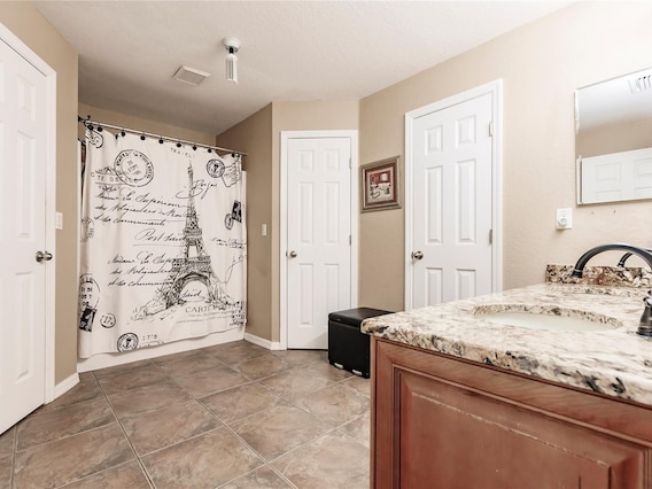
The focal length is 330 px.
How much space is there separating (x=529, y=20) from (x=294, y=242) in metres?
2.34

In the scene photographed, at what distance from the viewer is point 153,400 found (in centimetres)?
207

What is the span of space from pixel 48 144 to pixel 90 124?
66 cm

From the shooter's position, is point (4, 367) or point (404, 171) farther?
point (404, 171)

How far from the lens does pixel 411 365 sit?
2.21ft

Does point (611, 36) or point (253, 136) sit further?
point (253, 136)

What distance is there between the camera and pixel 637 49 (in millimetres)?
1648

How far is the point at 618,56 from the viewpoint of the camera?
1701 mm

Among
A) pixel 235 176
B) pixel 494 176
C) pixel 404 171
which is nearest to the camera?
pixel 494 176

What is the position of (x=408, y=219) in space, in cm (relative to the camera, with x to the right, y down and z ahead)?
(66, -20, 267)

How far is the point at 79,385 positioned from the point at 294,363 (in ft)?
5.06

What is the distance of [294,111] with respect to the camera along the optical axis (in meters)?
3.17

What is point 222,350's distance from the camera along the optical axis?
3.13m

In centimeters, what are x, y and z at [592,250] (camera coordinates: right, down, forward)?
(68, 2, 86)

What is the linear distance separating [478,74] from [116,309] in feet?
10.7

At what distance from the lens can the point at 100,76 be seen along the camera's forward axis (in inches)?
105

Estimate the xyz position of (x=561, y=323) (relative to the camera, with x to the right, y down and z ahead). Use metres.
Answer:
(0.75, 0.25, 1.06)

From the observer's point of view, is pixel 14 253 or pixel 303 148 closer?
pixel 14 253

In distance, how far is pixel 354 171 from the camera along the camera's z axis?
309 cm

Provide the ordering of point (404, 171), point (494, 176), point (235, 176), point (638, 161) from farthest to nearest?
point (235, 176) > point (404, 171) > point (494, 176) > point (638, 161)

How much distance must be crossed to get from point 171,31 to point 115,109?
1666 mm

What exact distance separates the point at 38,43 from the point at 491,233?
9.89 ft

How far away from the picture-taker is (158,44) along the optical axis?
225 centimetres
